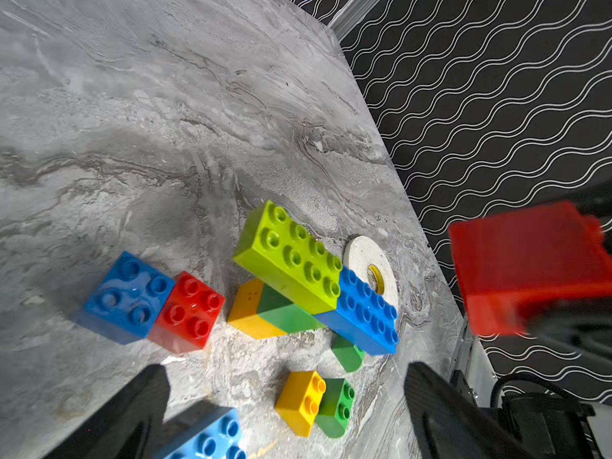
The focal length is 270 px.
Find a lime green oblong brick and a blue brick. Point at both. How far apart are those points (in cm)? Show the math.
Lime green oblong brick: at (277, 251), depth ≈ 13.9 cm
Blue brick: at (120, 311), depth ≈ 13.3 cm
Difference in the image plane ≈ 8.2 cm
Depth difference = 13.9 - 13.3 = 0.6 cm
Total distance = sqrt(difference in the image plane^2 + depth difference^2) = sqrt(8.2^2 + 0.6^2) = 8.2 cm
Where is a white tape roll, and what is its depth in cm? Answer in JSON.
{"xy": [366, 259], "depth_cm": 37.6}
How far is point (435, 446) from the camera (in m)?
0.080
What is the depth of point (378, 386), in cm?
31.4
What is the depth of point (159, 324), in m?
0.144
